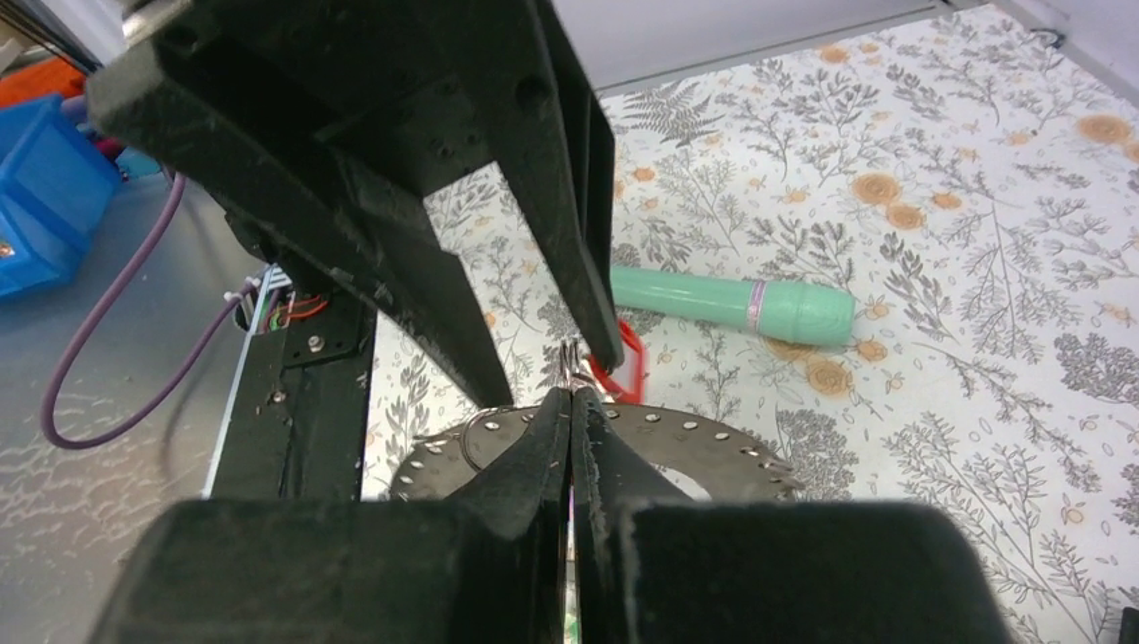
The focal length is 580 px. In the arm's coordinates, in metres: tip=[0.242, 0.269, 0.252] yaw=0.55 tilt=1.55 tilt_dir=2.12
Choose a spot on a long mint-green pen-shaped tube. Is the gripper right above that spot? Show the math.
Long mint-green pen-shaped tube: at (797, 311)
Going straight down, the gripper lands at: (653, 617)
Offset right in the image ≈ 0.119 m
Offset up in the image ≈ 0.182 m
Image right, in the arm's axes = (cos(yaw), sin(yaw)) = (cos(0.55), sin(0.55)) = (0.853, 0.523)
Image up, in the arm's axes = (-sin(yaw), cos(yaw)) = (-0.523, 0.853)
Move = offset right * image right + offset up * image up = 0.119 * (0.853, 0.523) + 0.182 * (-0.523, 0.853) = (0.006, 0.217) m
Target = tip + move = (0.242, 0.269) + (0.006, 0.217) = (0.248, 0.486) m
Length of the move = sqrt(0.006^2 + 0.217^2) = 0.217 m
Lined up (within 0.02 m)? 0.217 >= 0.02, so no
